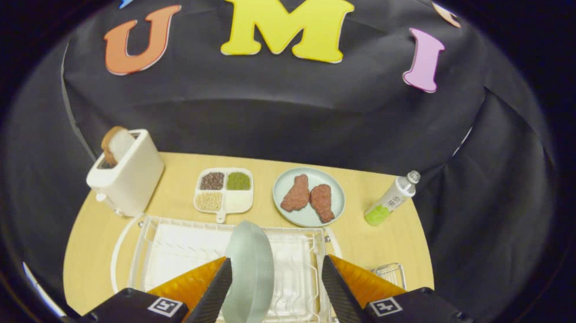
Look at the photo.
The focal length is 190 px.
Horizontal move in the image needed to bring the plate at (303,218) to the white toaster: left.
Carrying the small bottle to the plate at (303,218) means a horizontal move to the left in the frame.
In terms of distance from the viewer, the white toaster is, compared with the plate at (303,218), closer.
